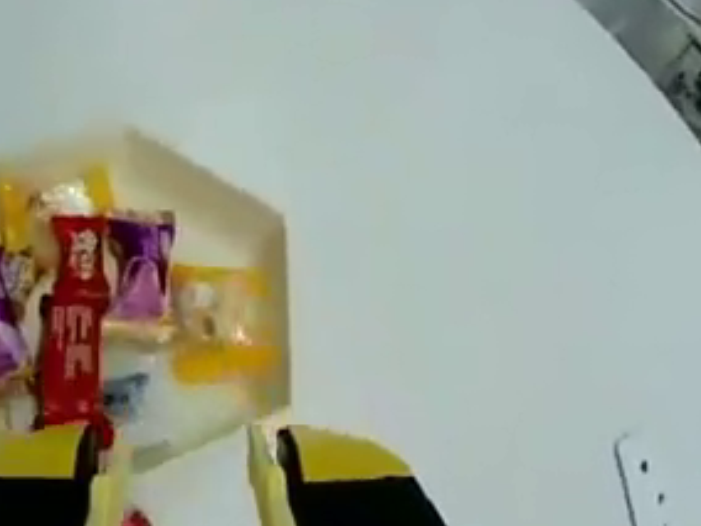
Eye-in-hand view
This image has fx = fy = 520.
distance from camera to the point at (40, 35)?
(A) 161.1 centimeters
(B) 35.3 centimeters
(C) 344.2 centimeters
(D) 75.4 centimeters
(B)
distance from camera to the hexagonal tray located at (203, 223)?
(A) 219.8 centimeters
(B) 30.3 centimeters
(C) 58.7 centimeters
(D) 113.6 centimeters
(B)
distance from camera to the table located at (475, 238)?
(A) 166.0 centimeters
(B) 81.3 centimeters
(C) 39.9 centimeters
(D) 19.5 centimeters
(C)
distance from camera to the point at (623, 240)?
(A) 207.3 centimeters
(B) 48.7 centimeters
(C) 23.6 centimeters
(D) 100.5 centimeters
(B)
